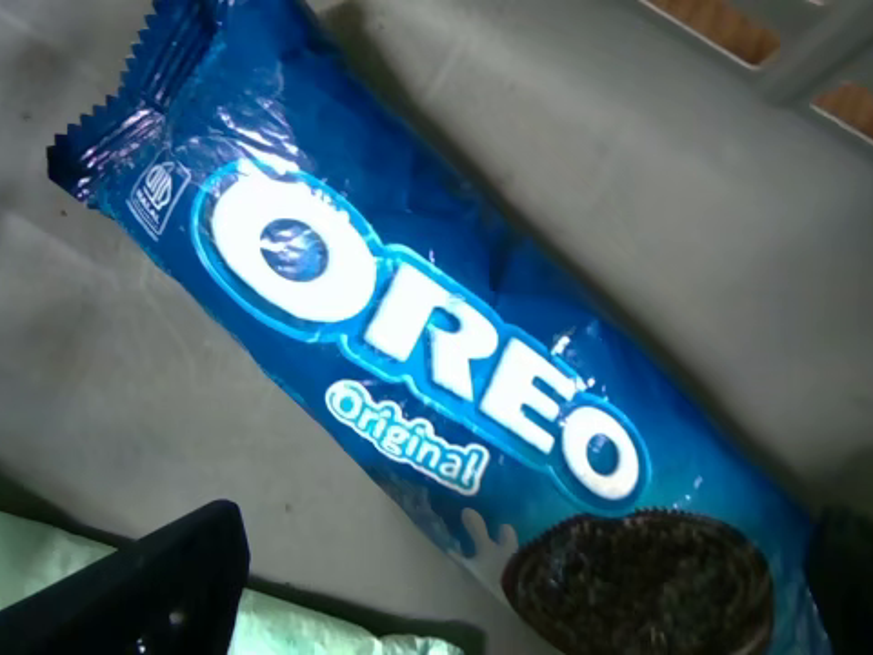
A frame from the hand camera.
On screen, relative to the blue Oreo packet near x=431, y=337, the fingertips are lower.
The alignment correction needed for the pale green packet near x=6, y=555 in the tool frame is 10.8 cm left and 2.5 cm down.
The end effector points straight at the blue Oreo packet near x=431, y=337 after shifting 1.5 cm left and 2.6 cm up.
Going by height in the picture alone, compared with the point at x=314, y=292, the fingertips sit lower.
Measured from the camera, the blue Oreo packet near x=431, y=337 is 10.2 cm away.
